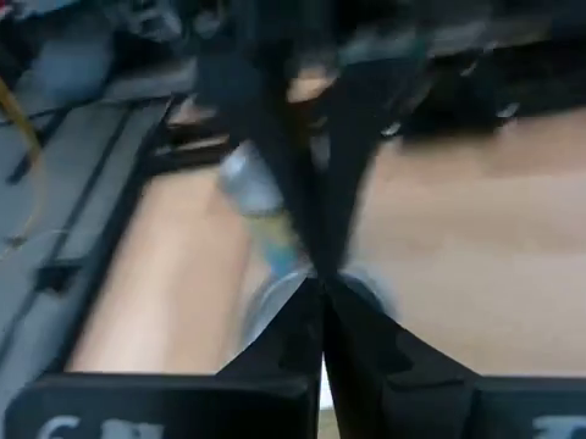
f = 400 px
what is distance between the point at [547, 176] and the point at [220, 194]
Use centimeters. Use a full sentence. The distance separating the point at [547, 176] and the point at [220, 194] is roughly 31.0 cm.
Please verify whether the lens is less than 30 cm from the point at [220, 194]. nope
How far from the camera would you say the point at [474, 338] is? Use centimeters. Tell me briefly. The depth of the point at [474, 338] is 23.5 cm.
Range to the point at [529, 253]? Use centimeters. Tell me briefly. The depth of the point at [529, 253] is 25.7 cm.
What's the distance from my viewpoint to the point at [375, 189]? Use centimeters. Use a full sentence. Along the camera's viewing axis, the point at [375, 189] is 32.6 cm out.
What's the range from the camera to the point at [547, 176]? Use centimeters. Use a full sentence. Seen from the camera, the point at [547, 176] lies at a depth of 28.7 cm.
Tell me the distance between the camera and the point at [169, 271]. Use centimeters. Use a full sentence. The distance from the camera to the point at [169, 271] is 39.9 cm.
